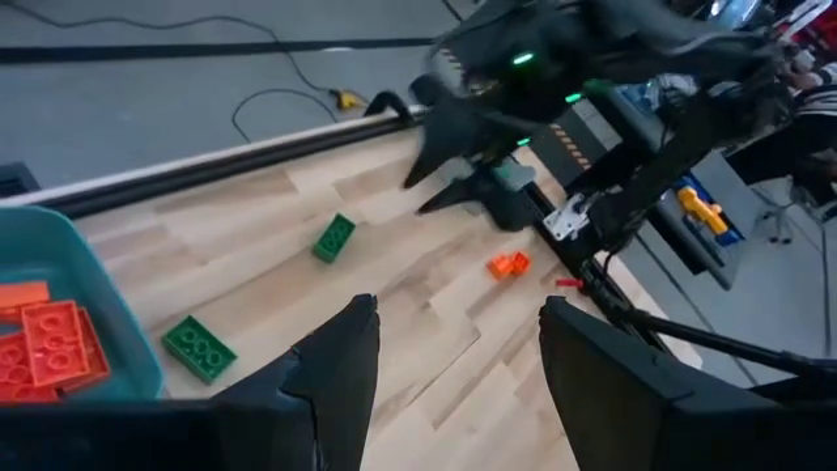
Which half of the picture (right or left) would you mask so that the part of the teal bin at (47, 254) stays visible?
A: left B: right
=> B
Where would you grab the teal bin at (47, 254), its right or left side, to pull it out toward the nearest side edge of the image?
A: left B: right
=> A
